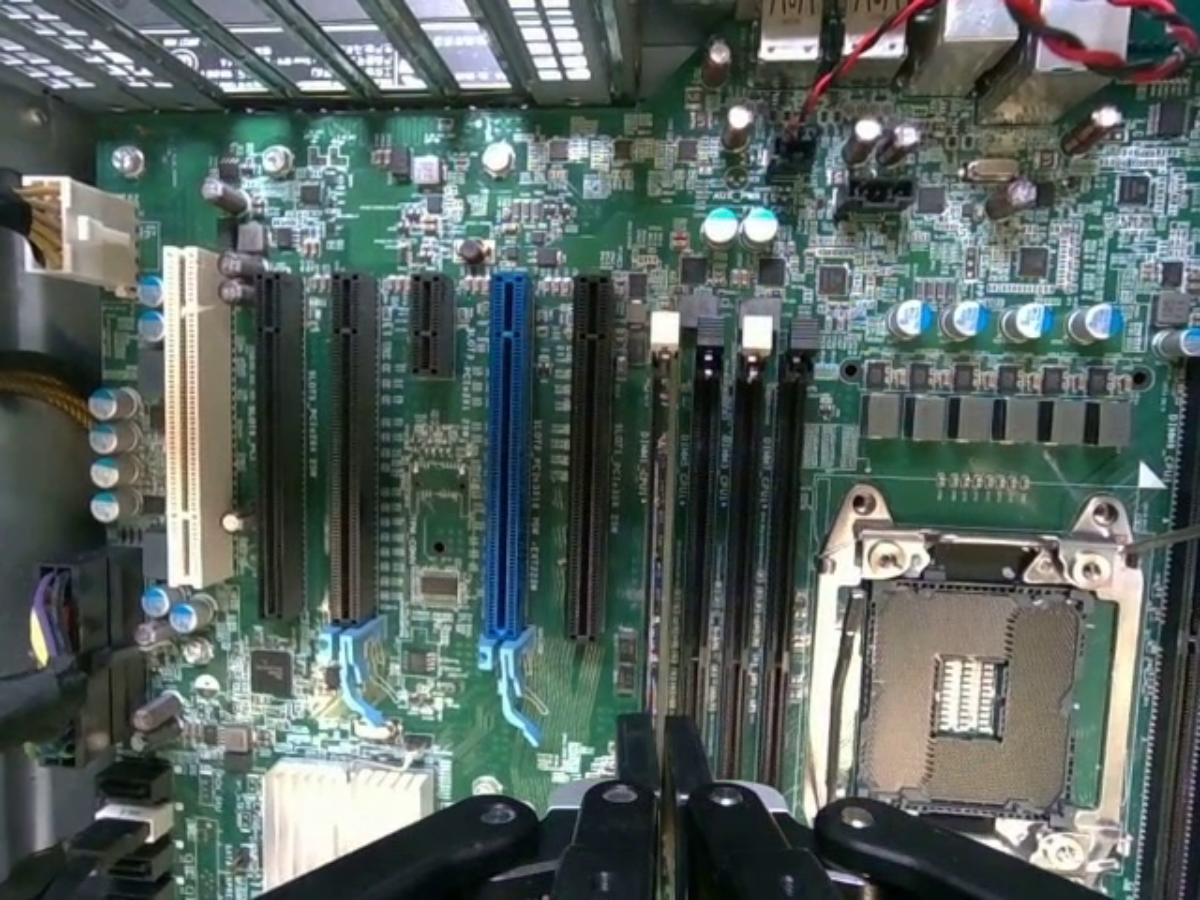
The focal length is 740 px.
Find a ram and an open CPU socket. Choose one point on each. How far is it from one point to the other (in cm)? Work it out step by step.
Ram: pixel (660, 544), depth ≈ 18.7 cm
Open CPU socket: pixel (975, 677), depth ≈ 18.2 cm
Difference across the image ≈ 8.5 cm
Depth difference = 18.7 - 18.2 = 0.5 cm
Distance = √(difference across the image² + depth difference²) = √(8.5² + 0.5²) = 8.5 cm
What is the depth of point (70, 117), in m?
0.192
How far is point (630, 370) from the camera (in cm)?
18.6
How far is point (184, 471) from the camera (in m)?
0.187
